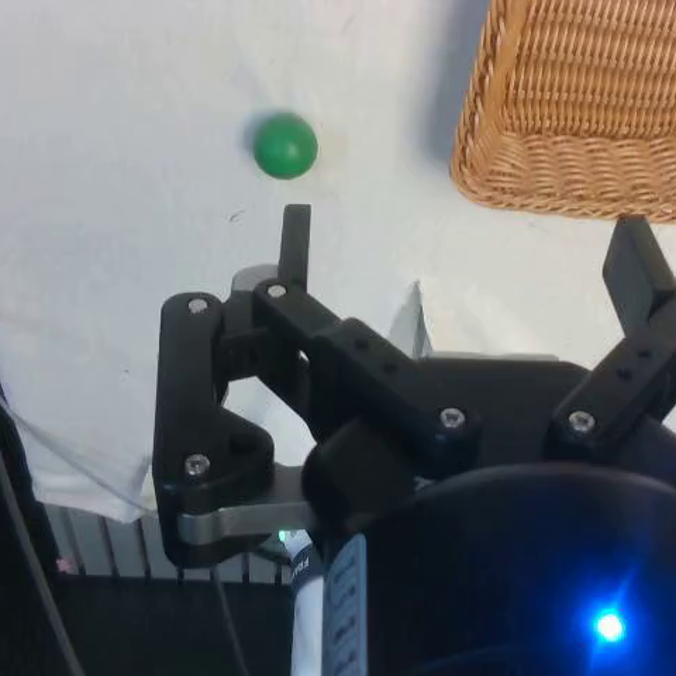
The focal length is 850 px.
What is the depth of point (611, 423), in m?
0.132
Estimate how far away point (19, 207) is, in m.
0.658
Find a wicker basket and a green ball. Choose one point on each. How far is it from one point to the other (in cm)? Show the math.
Wicker basket: pixel (623, 106), depth ≈ 56.7 cm
Green ball: pixel (285, 147), depth ≈ 57.0 cm
Gap in the image plane ≈ 22.4 cm
Depth gap = 57.0 - 56.7 = 0.3 cm
Distance = sqrt(gap in the image plane^2 + depth gap^2) = sqrt(22.4^2 + 0.3^2) = 22.4 cm
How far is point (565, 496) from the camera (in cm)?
11.2
